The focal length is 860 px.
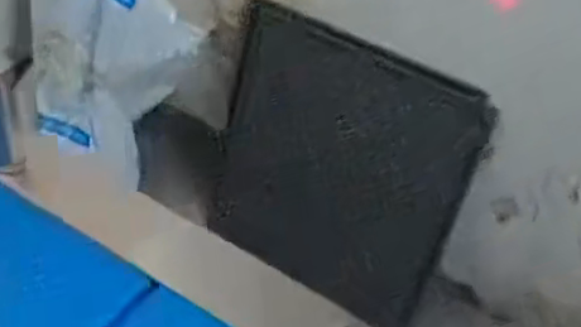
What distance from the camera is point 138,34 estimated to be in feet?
5.979

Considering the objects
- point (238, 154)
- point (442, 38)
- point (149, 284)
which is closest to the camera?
point (149, 284)

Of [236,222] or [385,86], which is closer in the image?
[385,86]

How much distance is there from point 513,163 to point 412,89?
0.772 feet

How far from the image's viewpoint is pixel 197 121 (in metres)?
1.929

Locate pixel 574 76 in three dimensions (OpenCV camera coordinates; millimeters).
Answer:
(452, -140, 1395)

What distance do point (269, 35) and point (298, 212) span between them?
1.310 feet

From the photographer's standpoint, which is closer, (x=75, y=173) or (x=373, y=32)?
(x=373, y=32)

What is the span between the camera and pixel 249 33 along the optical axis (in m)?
1.759

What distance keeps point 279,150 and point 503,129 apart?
1.677 feet

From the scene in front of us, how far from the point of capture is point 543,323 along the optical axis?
1.649m

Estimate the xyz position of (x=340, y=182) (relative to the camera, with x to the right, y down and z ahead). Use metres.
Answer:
(0.105, 0.040, 1.824)

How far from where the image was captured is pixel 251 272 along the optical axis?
1.790 meters

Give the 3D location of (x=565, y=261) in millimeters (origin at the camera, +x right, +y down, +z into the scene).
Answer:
(483, 173, 1551)

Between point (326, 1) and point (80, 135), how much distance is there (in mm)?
617

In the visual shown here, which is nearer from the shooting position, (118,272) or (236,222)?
(118,272)

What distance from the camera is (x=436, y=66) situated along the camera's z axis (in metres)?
1.569

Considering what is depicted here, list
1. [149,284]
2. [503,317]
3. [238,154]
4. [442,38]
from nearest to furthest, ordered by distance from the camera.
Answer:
[149,284], [442,38], [503,317], [238,154]

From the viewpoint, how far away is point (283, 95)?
1808 mm

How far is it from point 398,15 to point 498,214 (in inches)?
16.19

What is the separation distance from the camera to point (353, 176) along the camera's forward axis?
70.98 inches

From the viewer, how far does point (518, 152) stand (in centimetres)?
153.5

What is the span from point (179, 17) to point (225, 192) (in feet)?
1.366
